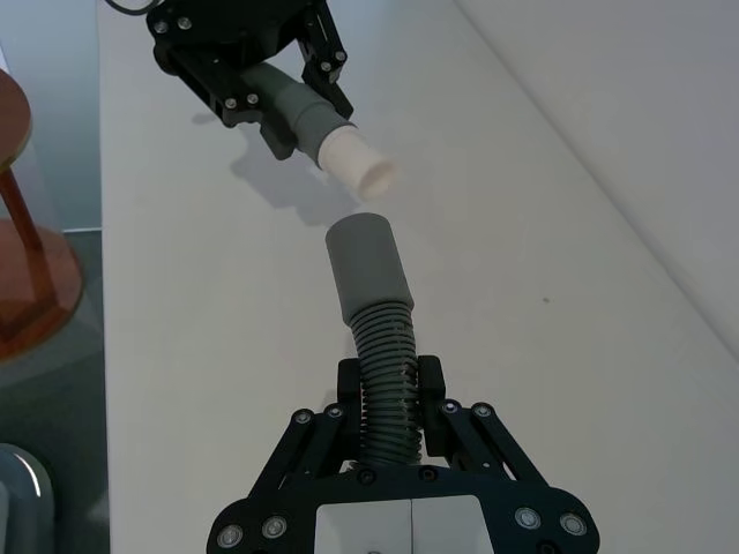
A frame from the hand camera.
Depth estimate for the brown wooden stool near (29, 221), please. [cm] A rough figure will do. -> 103 centimetres.
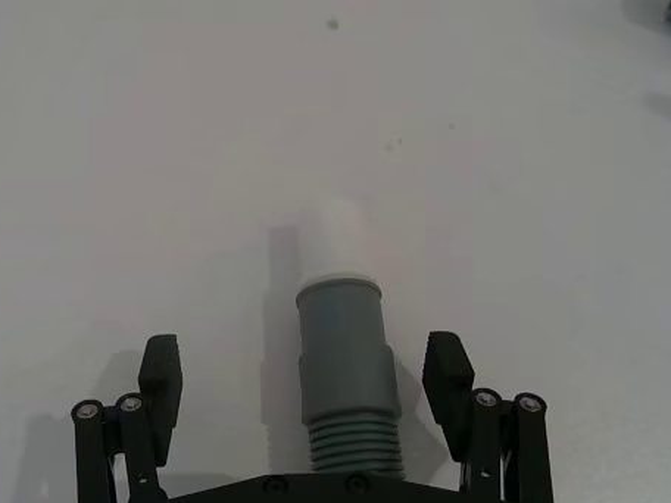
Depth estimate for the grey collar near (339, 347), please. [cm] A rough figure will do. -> 16 centimetres.
